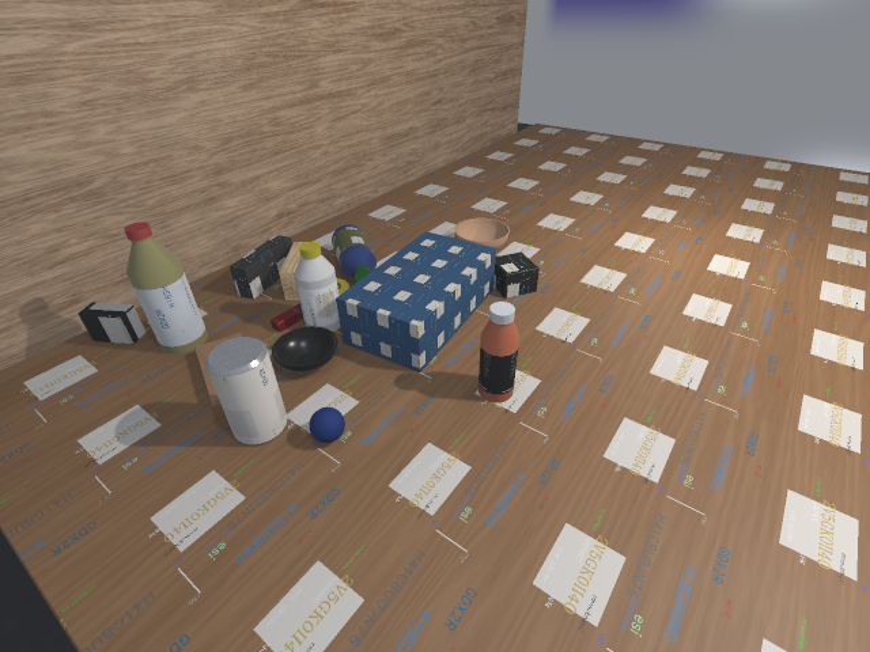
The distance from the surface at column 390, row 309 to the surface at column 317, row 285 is 13 cm.
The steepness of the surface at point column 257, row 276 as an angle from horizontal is 90°.
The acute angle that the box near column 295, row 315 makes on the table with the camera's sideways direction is 52°.
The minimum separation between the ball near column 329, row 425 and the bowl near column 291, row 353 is 9 cm.
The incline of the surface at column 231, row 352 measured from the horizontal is 0°.
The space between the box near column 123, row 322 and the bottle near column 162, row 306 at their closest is 4 cm.
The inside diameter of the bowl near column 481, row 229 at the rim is 11 cm.
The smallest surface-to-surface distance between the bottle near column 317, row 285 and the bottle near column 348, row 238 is 7 cm.
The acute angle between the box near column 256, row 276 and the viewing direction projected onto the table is 22°.
